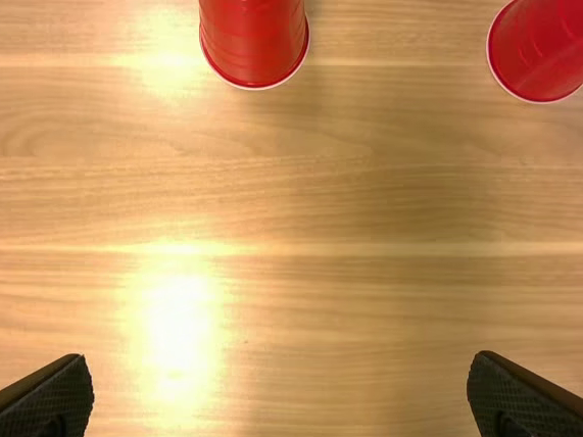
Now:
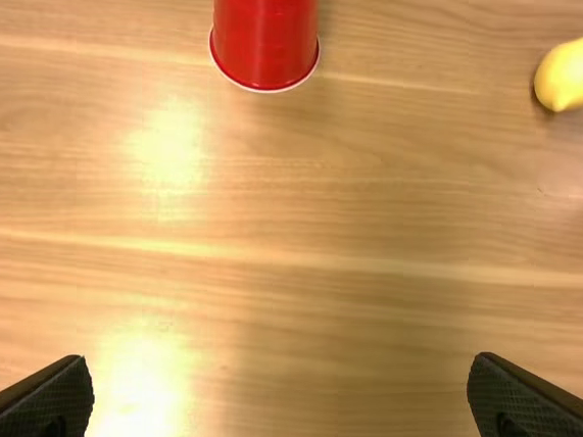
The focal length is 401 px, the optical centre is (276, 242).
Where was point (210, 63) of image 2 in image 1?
[204, 64]
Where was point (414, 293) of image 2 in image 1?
[399, 271]
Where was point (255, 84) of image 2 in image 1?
[248, 82]
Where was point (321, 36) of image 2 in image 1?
[310, 16]
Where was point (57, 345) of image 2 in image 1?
[114, 334]
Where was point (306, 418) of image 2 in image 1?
[312, 374]
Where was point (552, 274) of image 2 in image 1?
[526, 244]
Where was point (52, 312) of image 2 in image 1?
[105, 310]
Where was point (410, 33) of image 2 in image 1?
out of view
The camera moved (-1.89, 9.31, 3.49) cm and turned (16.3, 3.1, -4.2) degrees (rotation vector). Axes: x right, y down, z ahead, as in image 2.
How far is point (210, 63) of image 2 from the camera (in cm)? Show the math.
Same point in image 1: (204, 64)
Lens distortion: small
Corrected for the turn = (204, 64) rotated by (-16.3, -3.1, 4.2) degrees = (196, 182)
Shift in y = 182 - 63 = 119 px
Pixels from centre = 182 - 242 = -60 px
Depth = (focal length * move down - pixels from centre * move ahead) / shift = (401 * 9.31 - (-60) * 3.49) / 119 = (3733.31 - (-209.4)) / 119 = 3942.71 / 119 = 33.1 cm
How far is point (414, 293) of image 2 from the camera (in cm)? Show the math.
Same point in image 1: (399, 271)
Lens distortion: small
Corrected for the turn = (399, 271) rotated by (-16.3, -3.1, 4.2) degrees = (376, 399)
Shift in y = 399 - 293 = 106 px
Pixels from centre = 399 - 242 = 157 px
Depth = (focal length * move down - pixels from centre * move ahead) / shift = (401 * 9.31 - 157 * 3.49) / 106 = (3733.31 - 547.93) / 106 = 3185.38 / 106 = 30.1 cm
